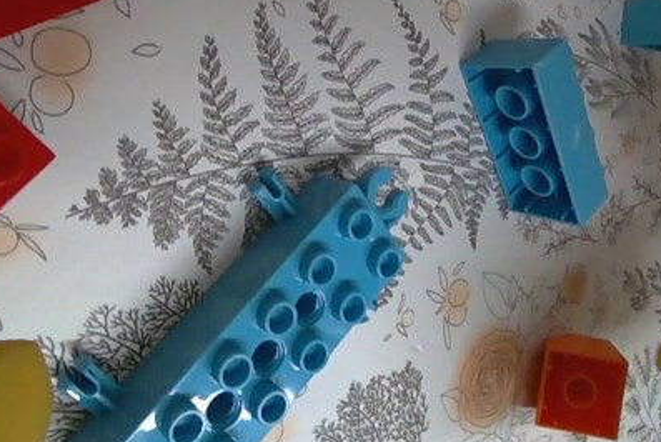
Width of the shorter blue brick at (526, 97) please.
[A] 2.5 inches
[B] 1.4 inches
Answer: B
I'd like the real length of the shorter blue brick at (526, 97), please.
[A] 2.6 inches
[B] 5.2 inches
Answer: A
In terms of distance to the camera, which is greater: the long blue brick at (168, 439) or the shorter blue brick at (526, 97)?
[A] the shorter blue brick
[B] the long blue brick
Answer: A
